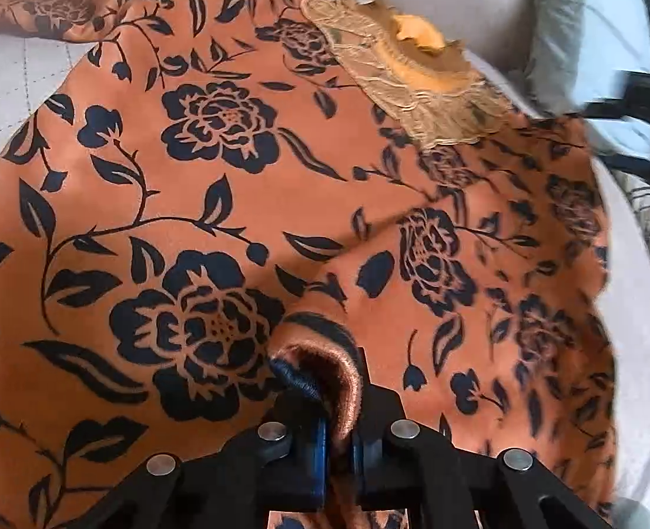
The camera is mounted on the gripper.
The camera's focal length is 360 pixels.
[INFO] the point at x=438, y=445 distance from viewpoint (millimetres): 71
[INFO] sensor-to-point at x=433, y=480 distance (millimetres): 60
[INFO] farther-by the point at x=97, y=291 vs the point at x=284, y=429 (millimetres): 41
[INFO] range to the point at x=71, y=342 (millimetres): 109
[INFO] the point at x=386, y=450 distance from viewpoint (millimetres): 75
[INFO] viewer distance to the point at x=33, y=278 (millimetres): 111
[INFO] measured distance the point at x=97, y=291 to the point at x=284, y=429 (millimetres): 94
